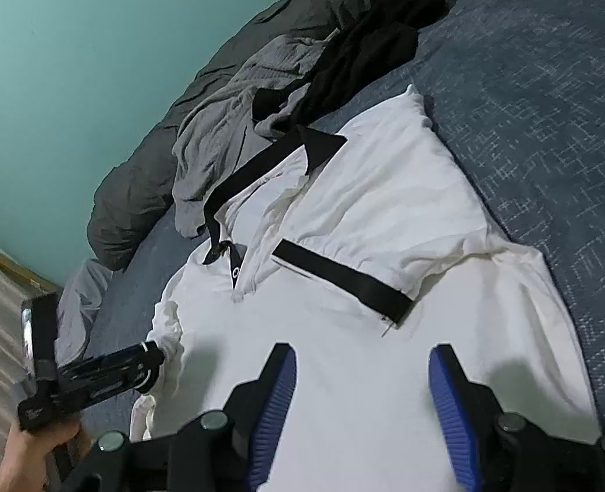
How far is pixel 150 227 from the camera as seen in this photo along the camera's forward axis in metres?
1.07

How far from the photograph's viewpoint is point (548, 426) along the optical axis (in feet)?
0.32

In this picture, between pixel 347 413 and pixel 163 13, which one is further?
pixel 163 13

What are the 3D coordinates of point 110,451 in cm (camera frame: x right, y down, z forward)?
(-5.0, 4.8, 6.8)

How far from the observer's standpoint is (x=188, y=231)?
0.66m

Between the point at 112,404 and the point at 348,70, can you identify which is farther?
the point at 112,404

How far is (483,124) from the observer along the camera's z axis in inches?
8.67

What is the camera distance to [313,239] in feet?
0.95

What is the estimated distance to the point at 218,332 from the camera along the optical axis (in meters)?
0.35

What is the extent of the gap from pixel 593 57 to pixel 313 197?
0.865 ft

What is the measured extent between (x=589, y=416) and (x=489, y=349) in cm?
5.5

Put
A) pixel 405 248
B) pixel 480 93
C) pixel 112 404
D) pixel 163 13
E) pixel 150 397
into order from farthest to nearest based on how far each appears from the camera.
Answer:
pixel 163 13 → pixel 112 404 → pixel 150 397 → pixel 480 93 → pixel 405 248

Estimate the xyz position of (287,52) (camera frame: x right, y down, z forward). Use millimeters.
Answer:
(-47, -412, 685)

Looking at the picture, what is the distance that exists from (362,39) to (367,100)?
0.15m

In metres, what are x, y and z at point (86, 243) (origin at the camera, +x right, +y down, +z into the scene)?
(-1.073, -0.025, 1.533)

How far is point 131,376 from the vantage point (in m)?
0.33

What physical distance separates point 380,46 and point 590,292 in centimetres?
41.1

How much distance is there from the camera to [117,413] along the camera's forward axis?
1.714 feet

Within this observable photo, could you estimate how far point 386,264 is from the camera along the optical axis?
0.674 ft

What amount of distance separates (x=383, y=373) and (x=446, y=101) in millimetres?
233

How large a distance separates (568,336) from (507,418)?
7.0 cm

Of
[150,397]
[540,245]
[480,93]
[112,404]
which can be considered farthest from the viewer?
[112,404]

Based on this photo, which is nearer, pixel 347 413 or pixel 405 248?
pixel 347 413
